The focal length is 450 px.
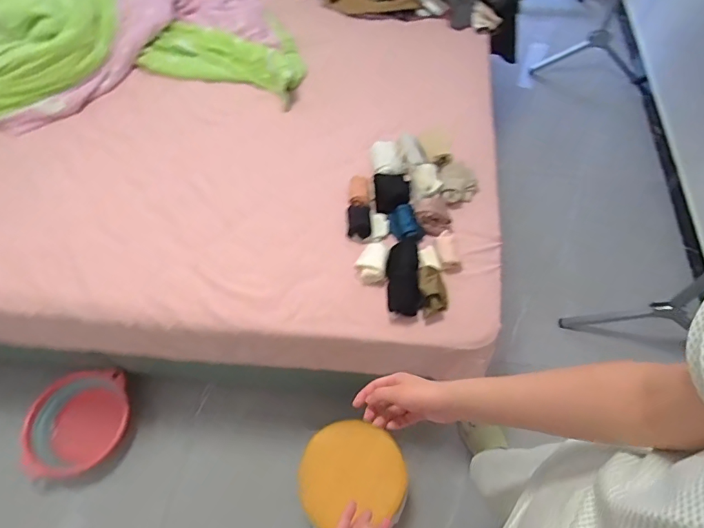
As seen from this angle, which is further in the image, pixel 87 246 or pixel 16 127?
pixel 16 127

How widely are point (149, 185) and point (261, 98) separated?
1.222 feet

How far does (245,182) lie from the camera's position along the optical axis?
109.9 centimetres

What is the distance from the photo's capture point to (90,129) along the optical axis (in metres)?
1.184

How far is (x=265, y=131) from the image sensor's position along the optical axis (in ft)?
3.858

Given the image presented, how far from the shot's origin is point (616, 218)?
1637mm

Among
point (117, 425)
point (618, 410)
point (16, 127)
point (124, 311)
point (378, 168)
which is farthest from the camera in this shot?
point (117, 425)

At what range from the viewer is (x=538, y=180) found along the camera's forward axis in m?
1.778

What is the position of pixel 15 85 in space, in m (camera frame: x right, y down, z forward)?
(-0.809, -0.432, 1.127)

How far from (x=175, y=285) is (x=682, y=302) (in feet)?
4.577

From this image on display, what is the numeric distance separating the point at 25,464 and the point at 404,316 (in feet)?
3.633

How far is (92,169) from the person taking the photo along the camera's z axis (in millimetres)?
1118

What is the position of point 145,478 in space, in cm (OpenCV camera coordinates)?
(-57.8, 60.5, 129.6)

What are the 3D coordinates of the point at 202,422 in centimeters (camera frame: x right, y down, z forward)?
(-45.0, 47.9, 138.4)

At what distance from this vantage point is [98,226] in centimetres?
102.7

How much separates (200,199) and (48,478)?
0.867 metres

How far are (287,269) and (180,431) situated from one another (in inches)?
28.48

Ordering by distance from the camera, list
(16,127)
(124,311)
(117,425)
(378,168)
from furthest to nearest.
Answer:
(117,425), (16,127), (378,168), (124,311)

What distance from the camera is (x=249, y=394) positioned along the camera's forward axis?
143.9 cm

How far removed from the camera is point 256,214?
1.038 meters

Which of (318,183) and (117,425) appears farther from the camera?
(117,425)

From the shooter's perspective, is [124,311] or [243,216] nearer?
[124,311]

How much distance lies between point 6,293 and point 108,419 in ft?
1.692
